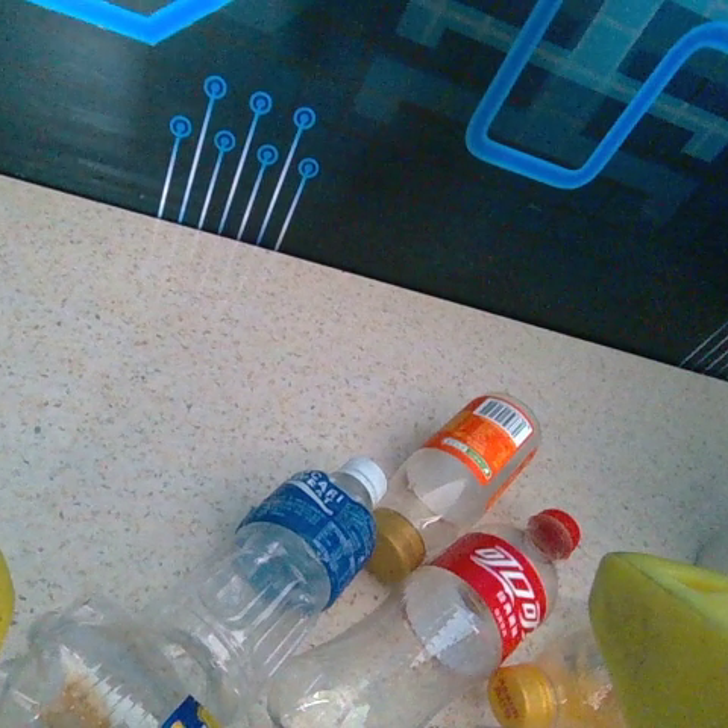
If the blue-label bottle located at (299, 554) slid into the red-label bottle located at (481, 592), which way would the red-label bottle located at (481, 592) get knocked from the camera's view, left or right? Answer in JSON.
=> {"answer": "right"}
If a pointer landed on the blue-label bottle located at (299, 554) when it was meant for the orange-label bottle located at (473, 455), which direction would correct it, right or left? Answer in JSON.
=> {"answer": "right"}
For the orange-label bottle located at (473, 455) to switch to the other side of the gripper, must it move right or left in the camera's view? Answer in JSON.
=> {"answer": "left"}
Should someone push the red-label bottle located at (481, 592) leftward, as the camera sees it, to bring it within the gripper's reach? Answer in JSON.
=> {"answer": "yes"}
